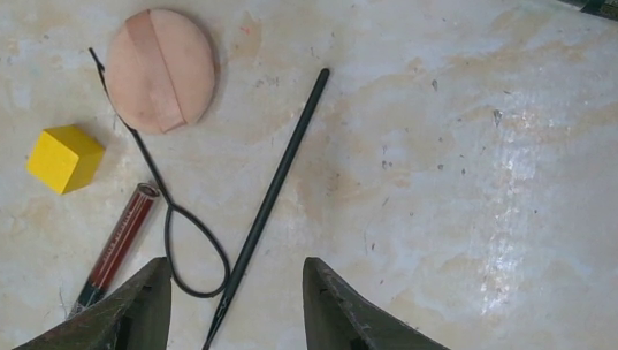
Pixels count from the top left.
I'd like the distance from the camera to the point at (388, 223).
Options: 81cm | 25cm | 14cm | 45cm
25cm
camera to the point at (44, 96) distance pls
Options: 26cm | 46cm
26cm
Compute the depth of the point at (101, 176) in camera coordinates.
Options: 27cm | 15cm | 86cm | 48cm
27cm
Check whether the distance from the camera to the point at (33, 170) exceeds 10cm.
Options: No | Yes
Yes
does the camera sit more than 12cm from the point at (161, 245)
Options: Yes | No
Yes
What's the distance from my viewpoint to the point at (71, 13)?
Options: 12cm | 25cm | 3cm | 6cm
25cm
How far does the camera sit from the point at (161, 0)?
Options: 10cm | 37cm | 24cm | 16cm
24cm
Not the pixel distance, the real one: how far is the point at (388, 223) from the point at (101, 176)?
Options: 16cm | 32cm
16cm
